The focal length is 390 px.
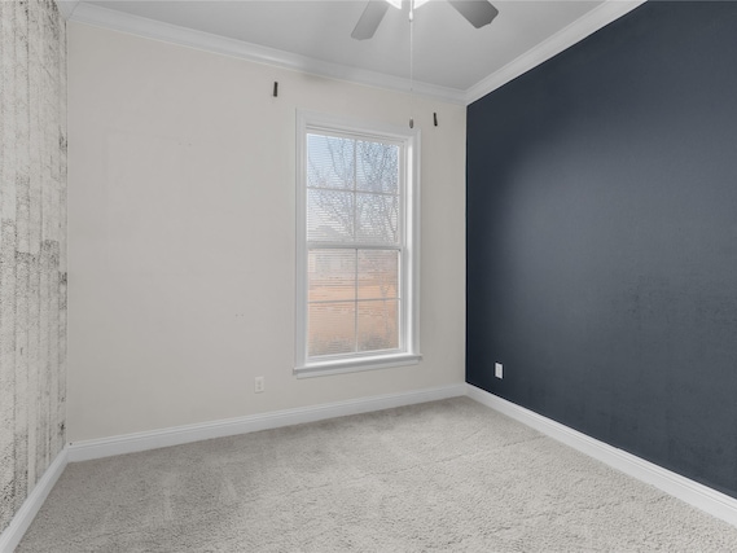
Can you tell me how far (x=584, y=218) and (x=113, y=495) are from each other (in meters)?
3.15

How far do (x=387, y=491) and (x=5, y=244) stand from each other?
2.10 meters

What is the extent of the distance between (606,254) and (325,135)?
2.15 metres

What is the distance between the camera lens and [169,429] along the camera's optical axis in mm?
2594

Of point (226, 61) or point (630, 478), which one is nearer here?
point (630, 478)

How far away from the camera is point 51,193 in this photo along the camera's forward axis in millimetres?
2073

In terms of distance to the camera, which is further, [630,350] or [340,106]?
[340,106]

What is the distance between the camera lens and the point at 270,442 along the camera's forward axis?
2656 millimetres

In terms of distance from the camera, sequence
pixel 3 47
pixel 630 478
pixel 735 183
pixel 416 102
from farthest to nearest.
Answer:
1. pixel 416 102
2. pixel 630 478
3. pixel 735 183
4. pixel 3 47

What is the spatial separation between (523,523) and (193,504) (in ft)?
5.25

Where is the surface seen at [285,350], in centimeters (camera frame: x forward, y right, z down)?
(294, -62, 55)

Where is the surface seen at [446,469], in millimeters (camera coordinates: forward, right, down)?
(2331, 454, 1134)

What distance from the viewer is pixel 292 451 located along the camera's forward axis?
8.30 ft

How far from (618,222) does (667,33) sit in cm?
100

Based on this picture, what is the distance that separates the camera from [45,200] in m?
2.00

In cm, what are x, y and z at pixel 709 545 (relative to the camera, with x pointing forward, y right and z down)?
(172, 145, 115)

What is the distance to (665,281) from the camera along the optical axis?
214cm

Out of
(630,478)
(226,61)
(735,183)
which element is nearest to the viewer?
(735,183)

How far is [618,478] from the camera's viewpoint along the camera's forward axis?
225 centimetres

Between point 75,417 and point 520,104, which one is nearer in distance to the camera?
point 75,417

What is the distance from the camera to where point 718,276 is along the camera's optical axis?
194cm

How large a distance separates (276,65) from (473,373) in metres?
2.98

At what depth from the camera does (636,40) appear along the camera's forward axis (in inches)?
88.9
